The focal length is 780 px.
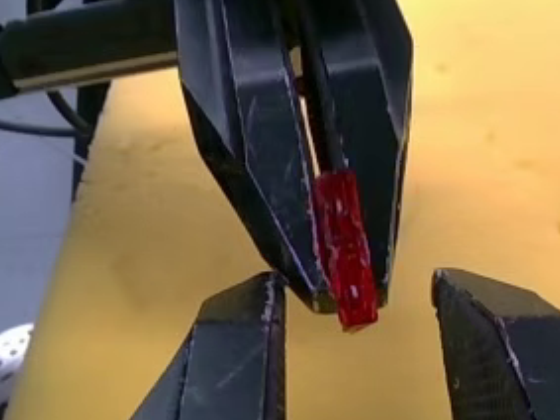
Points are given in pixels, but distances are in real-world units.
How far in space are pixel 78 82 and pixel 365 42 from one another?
6.5 cm

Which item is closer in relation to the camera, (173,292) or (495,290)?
(495,290)

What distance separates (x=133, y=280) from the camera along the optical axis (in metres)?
0.264

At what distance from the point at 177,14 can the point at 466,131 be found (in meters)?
0.189

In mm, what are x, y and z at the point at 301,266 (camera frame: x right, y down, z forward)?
(3, 7, 98)

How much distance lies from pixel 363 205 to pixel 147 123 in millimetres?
235

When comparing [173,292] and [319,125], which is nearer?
[319,125]

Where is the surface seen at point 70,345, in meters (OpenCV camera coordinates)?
(-0.066, 0.043, 0.246)

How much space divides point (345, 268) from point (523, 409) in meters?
0.029

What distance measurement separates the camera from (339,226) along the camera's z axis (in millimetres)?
94

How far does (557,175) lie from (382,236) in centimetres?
19.0

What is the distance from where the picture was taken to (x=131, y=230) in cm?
28.2

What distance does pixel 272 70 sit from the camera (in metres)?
0.114

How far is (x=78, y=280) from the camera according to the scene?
267mm

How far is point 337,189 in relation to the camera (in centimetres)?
9.7

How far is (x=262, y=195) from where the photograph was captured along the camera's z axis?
104mm

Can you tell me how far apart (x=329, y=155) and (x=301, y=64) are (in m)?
0.022

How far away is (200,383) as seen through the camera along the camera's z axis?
7.3cm

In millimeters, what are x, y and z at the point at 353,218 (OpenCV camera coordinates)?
(9, 1, 95)

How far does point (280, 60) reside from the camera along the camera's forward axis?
11.5 centimetres
